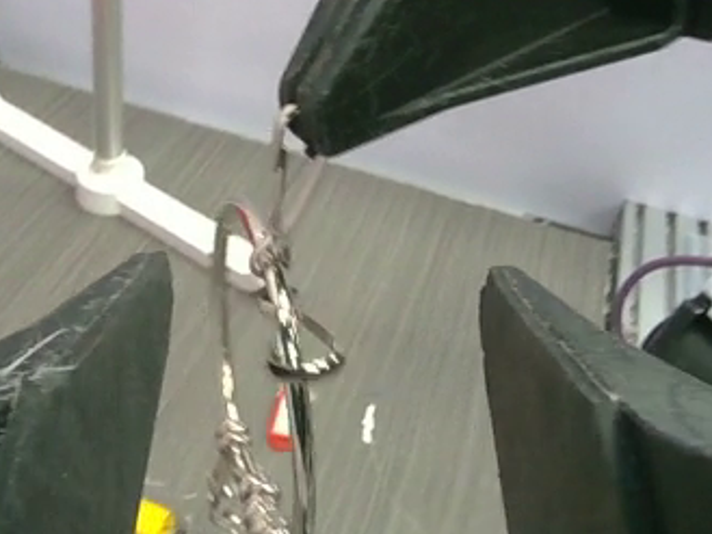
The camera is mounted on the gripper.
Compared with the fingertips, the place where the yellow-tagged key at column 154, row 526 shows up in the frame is lower.
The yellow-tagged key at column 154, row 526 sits 42 centimeters from the gripper's fingertips.
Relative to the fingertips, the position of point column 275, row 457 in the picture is lower.
